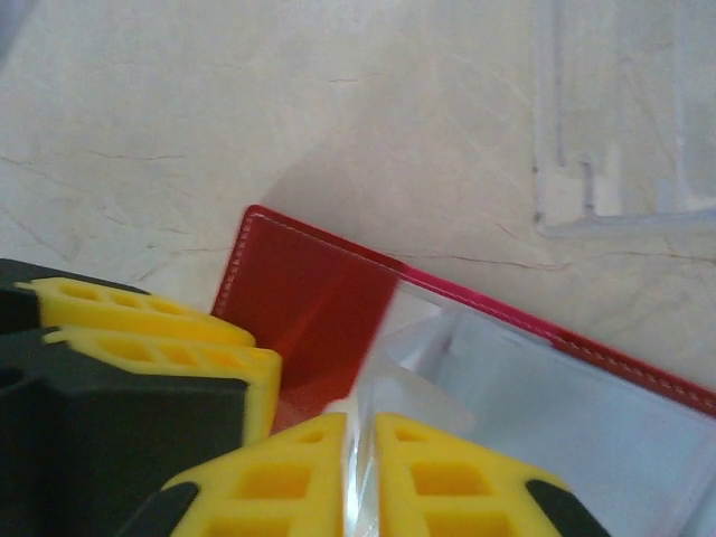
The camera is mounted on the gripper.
### Would you say the surface at [168, 491] or the surface at [398, 302] is farther from the camera?
[a] the surface at [398, 302]
[b] the surface at [168, 491]
a

### what depth is the surface at [649, 413] at
[a] 71 mm
[b] 114 mm
b

### Give me the depth of the surface at [586, 253].
[a] 244 mm
[b] 120 mm
b

